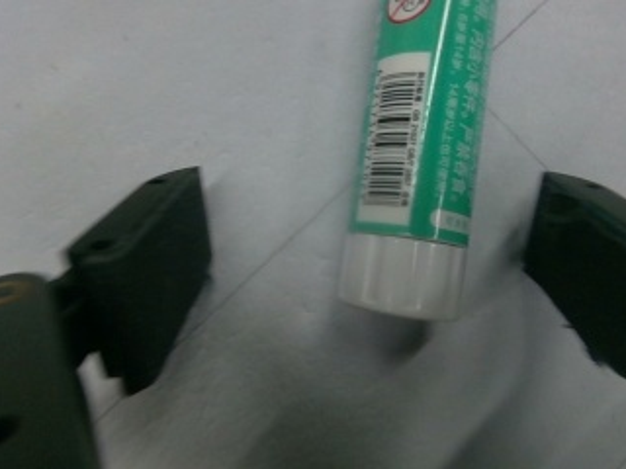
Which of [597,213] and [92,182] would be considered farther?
[92,182]

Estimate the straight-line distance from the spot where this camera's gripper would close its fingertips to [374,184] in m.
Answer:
0.02

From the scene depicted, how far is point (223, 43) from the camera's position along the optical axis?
0.10 metres

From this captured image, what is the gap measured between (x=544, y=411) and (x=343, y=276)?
0.190ft

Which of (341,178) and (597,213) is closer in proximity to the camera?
(597,213)

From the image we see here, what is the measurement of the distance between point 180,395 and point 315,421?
32 millimetres

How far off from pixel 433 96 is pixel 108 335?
0.07 m

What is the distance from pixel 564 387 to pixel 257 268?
3.07 inches

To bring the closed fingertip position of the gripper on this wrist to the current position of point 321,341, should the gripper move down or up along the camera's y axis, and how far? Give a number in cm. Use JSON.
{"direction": "down", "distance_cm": 3.0}

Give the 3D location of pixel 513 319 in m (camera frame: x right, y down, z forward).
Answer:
(0.048, 0.020, 0.097)

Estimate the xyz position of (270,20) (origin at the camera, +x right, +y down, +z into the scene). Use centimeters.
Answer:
(-1.0, -5.2, 10.4)

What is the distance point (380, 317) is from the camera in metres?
0.10

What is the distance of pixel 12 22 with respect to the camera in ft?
0.35

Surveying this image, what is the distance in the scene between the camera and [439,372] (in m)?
0.10

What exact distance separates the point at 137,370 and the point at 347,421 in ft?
0.17

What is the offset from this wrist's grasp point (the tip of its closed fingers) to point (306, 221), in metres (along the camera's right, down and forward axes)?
(-0.013, 0.002, -0.006)

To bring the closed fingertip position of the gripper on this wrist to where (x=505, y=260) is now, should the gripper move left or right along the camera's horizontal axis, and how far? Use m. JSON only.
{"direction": "right", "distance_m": 0.034}

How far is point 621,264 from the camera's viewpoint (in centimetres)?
6.1

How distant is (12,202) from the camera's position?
0.342 feet

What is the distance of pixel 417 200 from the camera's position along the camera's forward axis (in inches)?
3.28

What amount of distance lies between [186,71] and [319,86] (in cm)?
3.2

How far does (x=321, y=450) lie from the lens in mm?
98

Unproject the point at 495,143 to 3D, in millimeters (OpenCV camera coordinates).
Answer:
(44, -22, 100)

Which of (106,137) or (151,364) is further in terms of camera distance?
(106,137)

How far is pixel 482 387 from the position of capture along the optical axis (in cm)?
9.7
